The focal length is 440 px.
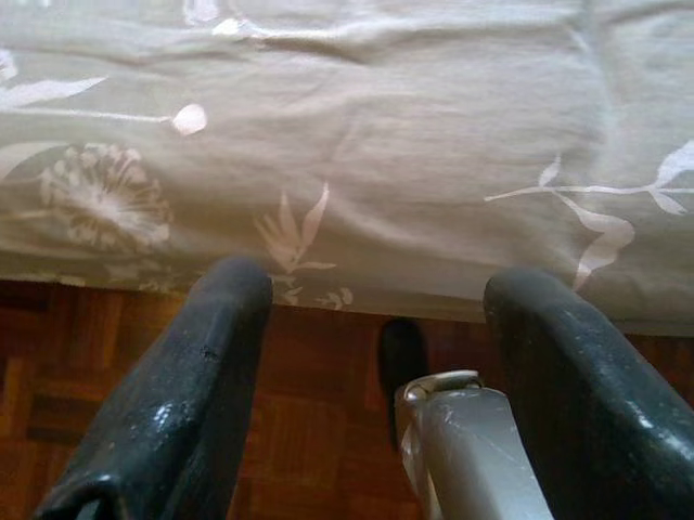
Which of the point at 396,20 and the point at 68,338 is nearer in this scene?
the point at 396,20

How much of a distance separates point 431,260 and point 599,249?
4.00 inches

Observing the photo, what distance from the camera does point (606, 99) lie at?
0.824 feet

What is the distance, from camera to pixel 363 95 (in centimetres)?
25.8

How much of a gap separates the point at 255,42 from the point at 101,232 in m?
0.163

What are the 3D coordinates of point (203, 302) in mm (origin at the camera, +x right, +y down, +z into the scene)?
(-25, 7, 75)

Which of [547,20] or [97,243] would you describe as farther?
[97,243]

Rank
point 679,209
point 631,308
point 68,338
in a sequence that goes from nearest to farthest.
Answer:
point 679,209 < point 631,308 < point 68,338

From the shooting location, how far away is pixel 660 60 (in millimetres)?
251

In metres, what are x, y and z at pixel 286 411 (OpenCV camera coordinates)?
(-0.096, 0.238, 0.686)

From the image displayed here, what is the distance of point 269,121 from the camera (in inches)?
10.25

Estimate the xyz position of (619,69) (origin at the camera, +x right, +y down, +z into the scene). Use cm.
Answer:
(16.0, -11.2, 25.2)

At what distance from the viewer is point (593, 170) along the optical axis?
0.250 meters

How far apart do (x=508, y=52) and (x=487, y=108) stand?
0.123ft

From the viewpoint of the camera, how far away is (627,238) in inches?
10.14

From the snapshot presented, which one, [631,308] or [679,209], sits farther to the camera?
[631,308]

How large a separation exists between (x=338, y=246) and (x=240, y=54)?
5.23 inches

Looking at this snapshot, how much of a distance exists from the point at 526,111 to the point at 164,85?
0.219 m

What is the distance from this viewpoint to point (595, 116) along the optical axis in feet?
0.822

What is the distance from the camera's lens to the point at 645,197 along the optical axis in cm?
24.8

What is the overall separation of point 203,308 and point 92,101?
260 mm

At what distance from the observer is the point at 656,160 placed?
247 millimetres

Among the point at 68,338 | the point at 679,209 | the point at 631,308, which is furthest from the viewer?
the point at 68,338
